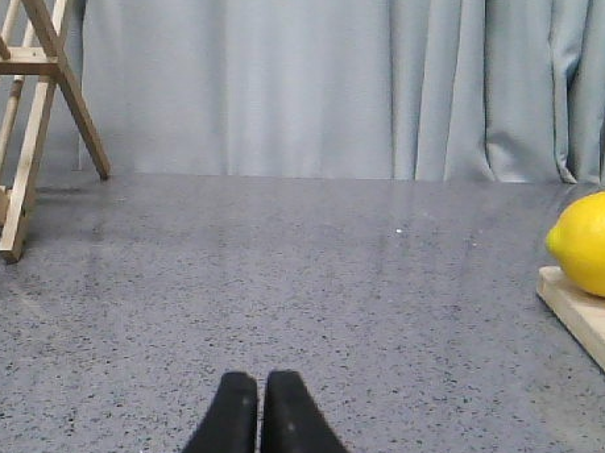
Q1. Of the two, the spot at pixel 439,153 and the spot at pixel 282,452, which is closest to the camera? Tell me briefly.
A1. It's the spot at pixel 282,452.

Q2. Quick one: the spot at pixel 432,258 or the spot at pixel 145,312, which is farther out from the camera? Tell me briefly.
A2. The spot at pixel 432,258 is further away.

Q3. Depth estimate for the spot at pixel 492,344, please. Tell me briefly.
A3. Maybe 0.381 m.

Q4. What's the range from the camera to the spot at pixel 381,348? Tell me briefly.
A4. Close to 0.371 m.

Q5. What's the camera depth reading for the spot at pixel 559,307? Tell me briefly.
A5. Depth: 0.407 m.

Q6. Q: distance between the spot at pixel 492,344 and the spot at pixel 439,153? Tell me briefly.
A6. Roughly 0.417 m.

